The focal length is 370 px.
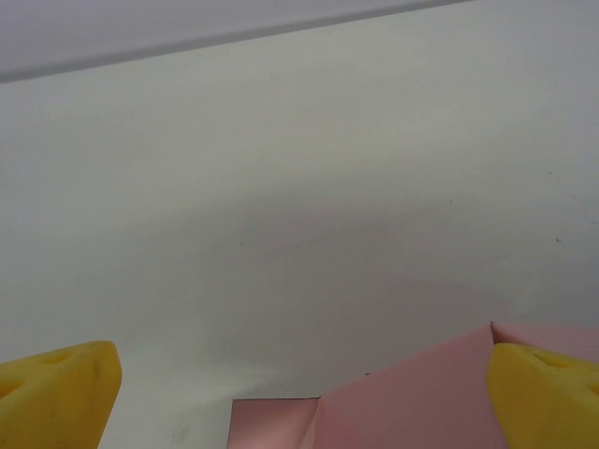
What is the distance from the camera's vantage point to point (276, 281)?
0.980 feet

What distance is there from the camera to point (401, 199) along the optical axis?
33.7cm

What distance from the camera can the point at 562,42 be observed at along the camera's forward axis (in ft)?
1.461

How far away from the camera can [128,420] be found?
250 mm

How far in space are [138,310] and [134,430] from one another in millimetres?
84

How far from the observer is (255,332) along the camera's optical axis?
279 millimetres

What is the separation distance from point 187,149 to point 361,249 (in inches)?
7.61

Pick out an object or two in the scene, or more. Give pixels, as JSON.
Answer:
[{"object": "pink panel", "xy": [421, 402]}]

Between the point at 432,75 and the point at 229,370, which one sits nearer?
the point at 229,370

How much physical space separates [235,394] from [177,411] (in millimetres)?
41

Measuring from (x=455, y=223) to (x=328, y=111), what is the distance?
0.556 feet

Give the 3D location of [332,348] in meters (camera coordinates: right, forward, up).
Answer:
(0.027, 0.275, -0.093)

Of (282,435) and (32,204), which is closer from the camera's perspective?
(282,435)

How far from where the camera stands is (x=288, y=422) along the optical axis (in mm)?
251

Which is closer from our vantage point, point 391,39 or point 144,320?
point 144,320

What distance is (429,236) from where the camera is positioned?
0.321 metres

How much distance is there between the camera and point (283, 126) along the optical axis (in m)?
0.374

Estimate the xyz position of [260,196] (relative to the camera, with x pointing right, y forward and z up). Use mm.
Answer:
(-33, 335, 25)
